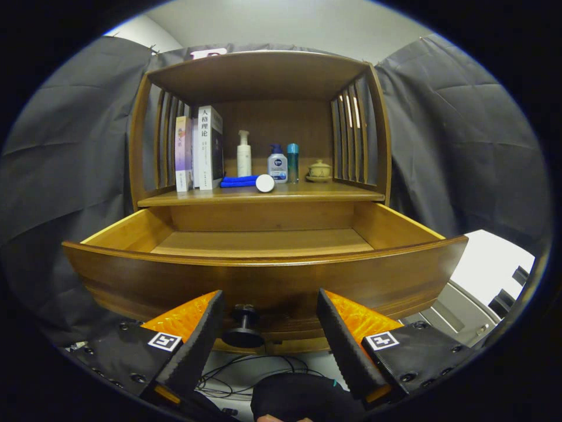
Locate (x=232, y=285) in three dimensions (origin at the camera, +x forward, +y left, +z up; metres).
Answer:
(0.137, 0.038, -0.066)

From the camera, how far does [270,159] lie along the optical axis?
562 mm

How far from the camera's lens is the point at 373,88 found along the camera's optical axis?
321 millimetres

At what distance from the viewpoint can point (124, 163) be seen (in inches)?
27.09

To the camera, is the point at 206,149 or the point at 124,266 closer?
the point at 124,266

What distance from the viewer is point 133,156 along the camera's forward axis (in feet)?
0.995

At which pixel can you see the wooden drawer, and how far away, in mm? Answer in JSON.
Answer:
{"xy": [263, 275], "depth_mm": 136}

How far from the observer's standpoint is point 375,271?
5.66 inches

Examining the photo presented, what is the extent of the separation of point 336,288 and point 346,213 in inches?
14.27

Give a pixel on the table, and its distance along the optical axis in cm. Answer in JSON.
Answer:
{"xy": [304, 192], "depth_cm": 39.0}

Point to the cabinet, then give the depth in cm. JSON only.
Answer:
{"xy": [260, 135], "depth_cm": 64.0}

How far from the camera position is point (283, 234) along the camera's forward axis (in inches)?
17.97

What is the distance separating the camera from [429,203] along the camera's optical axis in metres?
0.865

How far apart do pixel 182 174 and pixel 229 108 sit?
0.376 metres

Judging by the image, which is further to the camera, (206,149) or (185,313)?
(206,149)

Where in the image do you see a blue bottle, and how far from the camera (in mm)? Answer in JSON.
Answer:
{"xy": [277, 167], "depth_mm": 569}

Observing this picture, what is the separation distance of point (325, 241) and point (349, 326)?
0.336 m

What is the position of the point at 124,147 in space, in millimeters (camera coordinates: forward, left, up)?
(672, 783, 384)

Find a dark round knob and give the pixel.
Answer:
(243, 328)

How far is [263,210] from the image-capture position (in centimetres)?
46.4

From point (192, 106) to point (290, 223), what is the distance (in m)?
0.608
